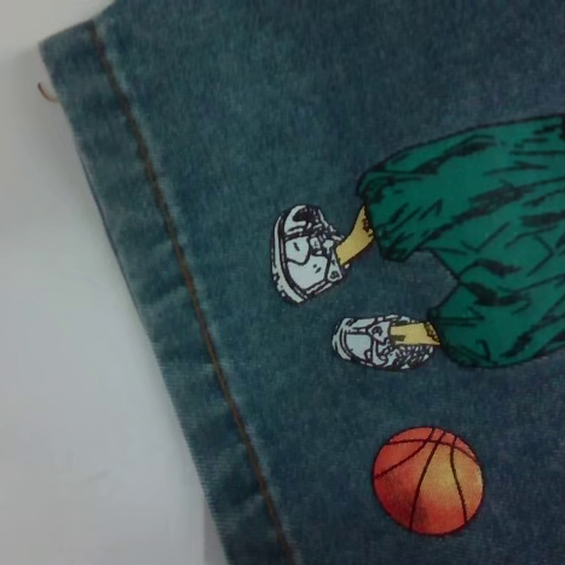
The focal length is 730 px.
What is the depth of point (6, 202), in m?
0.209
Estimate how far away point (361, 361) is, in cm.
19.4
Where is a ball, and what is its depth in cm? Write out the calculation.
Location: (428, 480)
Edge pixels: (373, 481), (483, 481)
Size in the image = 483 - 373 = 110 px
True size ≈ 2.7 cm
Depth = focal length * true size / size in the image = 730 * 2.7 / 110 = 17.9 cm
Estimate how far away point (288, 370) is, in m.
0.196
